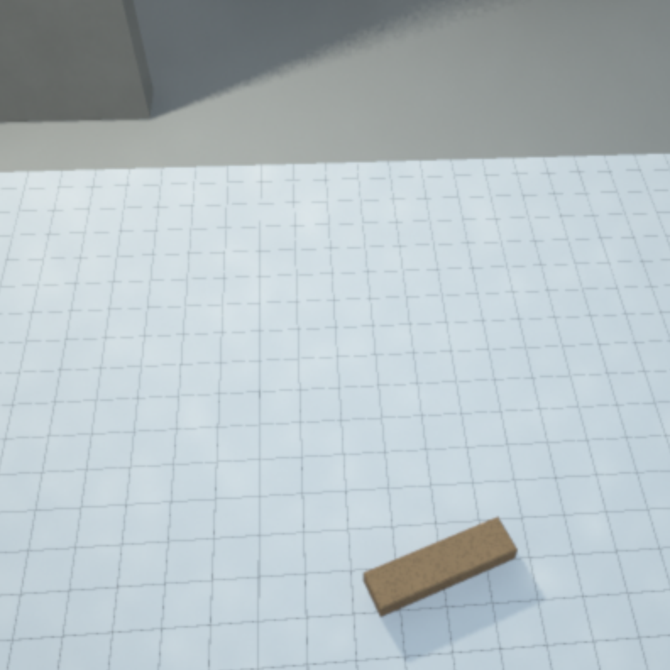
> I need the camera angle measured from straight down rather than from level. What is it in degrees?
40°
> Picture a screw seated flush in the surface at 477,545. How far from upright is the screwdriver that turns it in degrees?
0°
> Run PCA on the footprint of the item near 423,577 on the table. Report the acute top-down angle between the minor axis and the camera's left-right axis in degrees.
69°
